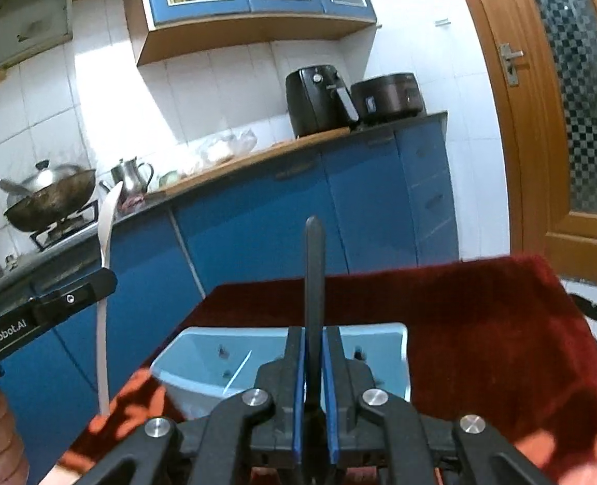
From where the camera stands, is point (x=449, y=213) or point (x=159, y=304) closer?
Point (x=159, y=304)
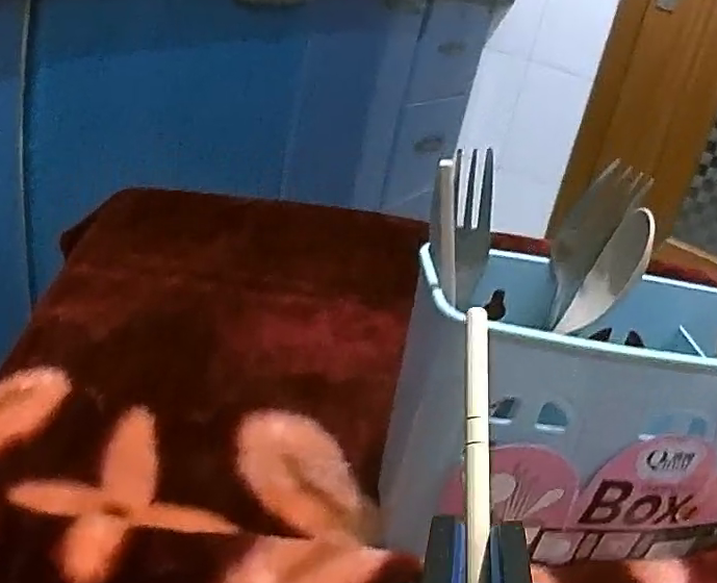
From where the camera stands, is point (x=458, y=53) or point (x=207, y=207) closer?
Point (x=207, y=207)
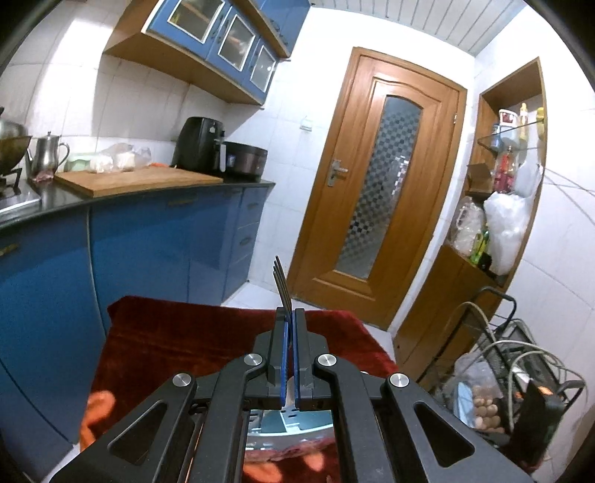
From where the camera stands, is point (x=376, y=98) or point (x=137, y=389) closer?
Point (x=137, y=389)
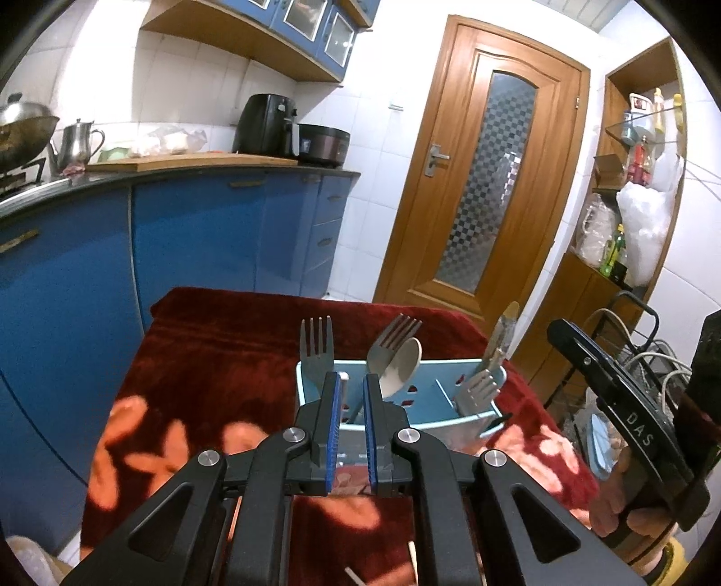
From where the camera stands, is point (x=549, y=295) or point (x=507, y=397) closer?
Point (x=507, y=397)
